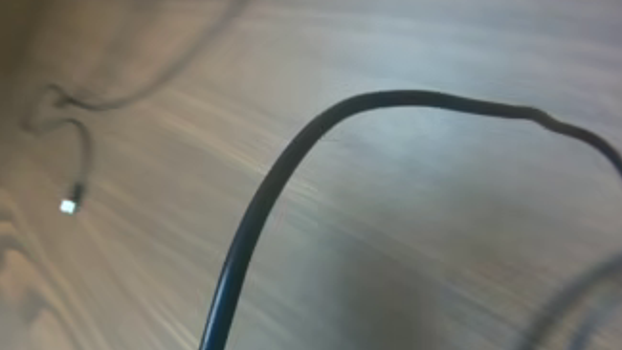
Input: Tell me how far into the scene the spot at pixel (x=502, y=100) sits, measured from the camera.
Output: I'd say 39.4 centimetres.
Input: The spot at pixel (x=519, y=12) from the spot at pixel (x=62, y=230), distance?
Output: Somewhere around 48.9 centimetres.
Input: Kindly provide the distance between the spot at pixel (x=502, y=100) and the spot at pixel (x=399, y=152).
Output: Somewhere around 6.7 centimetres.
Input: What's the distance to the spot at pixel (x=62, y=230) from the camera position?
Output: Looks like 65.1 centimetres.
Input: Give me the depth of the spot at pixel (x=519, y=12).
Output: The depth is 40.7 centimetres.
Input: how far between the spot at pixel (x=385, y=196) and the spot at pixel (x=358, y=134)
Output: Close to 5.3 centimetres.
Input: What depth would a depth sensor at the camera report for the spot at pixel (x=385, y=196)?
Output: 41.9 centimetres or so.
